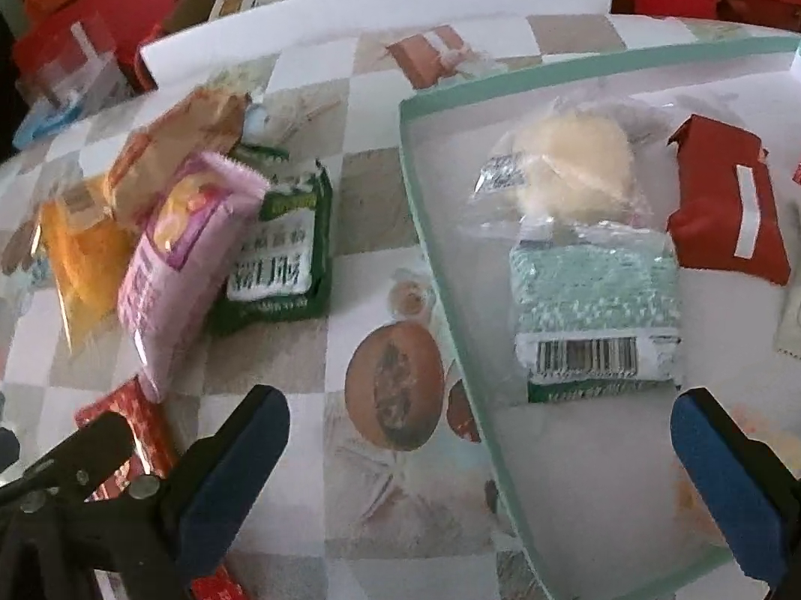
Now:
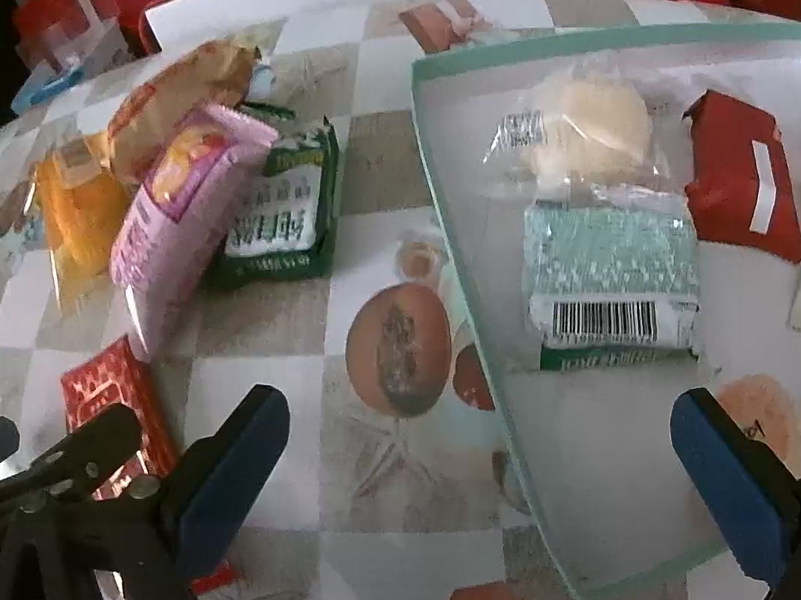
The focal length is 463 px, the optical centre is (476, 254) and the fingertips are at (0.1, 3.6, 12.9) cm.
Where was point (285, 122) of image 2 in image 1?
[279, 164]
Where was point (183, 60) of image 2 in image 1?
[177, 108]
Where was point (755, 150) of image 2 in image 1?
[739, 174]
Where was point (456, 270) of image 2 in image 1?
[444, 310]
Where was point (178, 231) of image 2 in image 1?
[180, 278]
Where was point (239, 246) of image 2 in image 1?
[239, 290]
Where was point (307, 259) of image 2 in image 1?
[304, 301]
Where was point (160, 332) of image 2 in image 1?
[168, 373]
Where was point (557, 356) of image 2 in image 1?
[543, 391]
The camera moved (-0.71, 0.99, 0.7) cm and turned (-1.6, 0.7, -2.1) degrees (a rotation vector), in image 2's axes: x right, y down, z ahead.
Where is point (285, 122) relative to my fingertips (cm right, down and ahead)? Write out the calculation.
In image 1: (279, 164)
Lens distortion: too large to triangulate
Depth by eye ≈ 23.3 cm
Right of the camera ≈ -10.5 cm
Down from the camera ≈ -7.3 cm
From the fingertips = (right, down, depth) − fingertips = (-10.5, -7.3, 23.3) − (0.1, 3.6, 12.9) = (-10.6, -10.9, 10.4) cm
Between the fingers? no
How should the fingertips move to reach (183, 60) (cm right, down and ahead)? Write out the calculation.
In image 1: (177, 108)
Lens distortion: too large to triangulate
Depth by eye ≈ 17.1 cm
Right of the camera ≈ -13.7 cm
Down from the camera ≈ -9.1 cm
From the fingertips = (right, down, depth) − fingertips = (-13.7, -9.1, 17.1) − (0.1, 3.6, 12.9) = (-13.8, -12.7, 4.2) cm
Between the fingers? no
